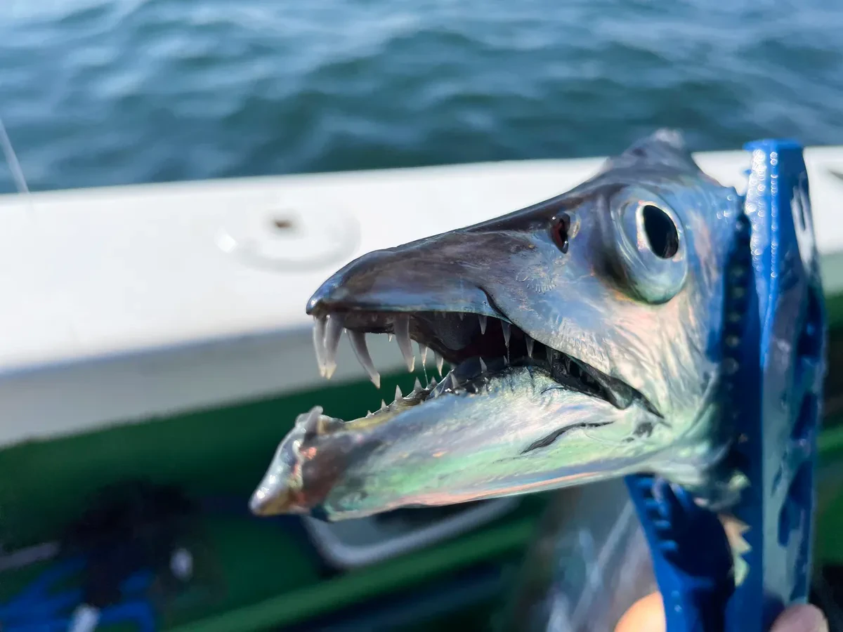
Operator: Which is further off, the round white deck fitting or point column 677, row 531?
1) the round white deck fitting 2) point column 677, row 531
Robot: 1) the round white deck fitting
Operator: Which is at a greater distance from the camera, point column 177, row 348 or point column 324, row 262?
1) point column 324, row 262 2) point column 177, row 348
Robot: 1) point column 324, row 262
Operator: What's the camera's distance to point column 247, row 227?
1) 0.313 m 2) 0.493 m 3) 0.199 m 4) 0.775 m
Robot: 4) 0.775 m
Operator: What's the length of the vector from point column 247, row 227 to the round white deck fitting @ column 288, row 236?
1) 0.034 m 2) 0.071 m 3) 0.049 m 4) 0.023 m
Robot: 1) 0.034 m
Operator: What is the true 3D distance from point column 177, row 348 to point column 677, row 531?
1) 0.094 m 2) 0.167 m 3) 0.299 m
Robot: 3) 0.299 m
